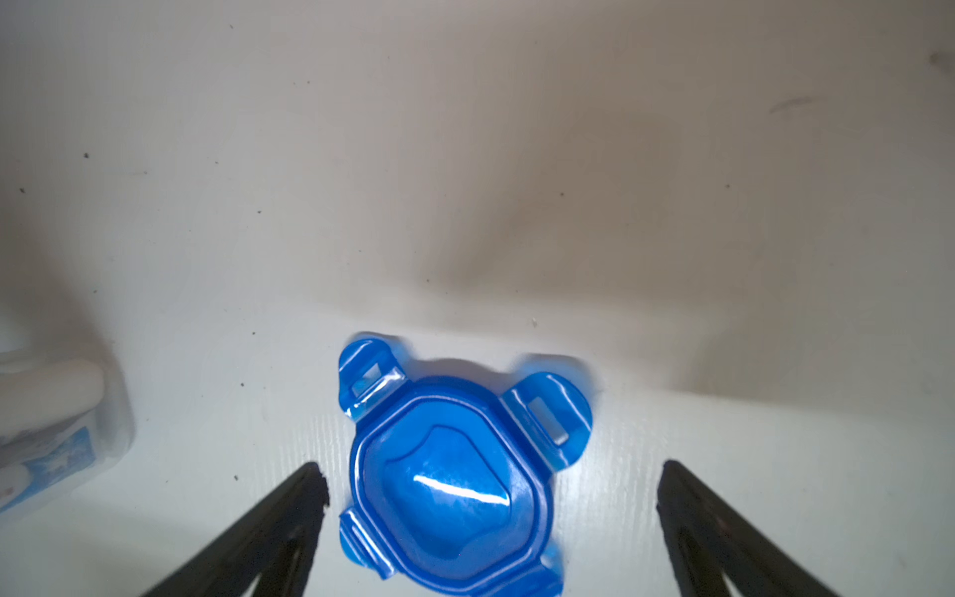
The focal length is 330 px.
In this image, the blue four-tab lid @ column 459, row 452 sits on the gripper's left.
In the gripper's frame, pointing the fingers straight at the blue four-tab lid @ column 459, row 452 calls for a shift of 1cm to the left and 3cm down.
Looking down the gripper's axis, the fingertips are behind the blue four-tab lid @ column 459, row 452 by 3cm.
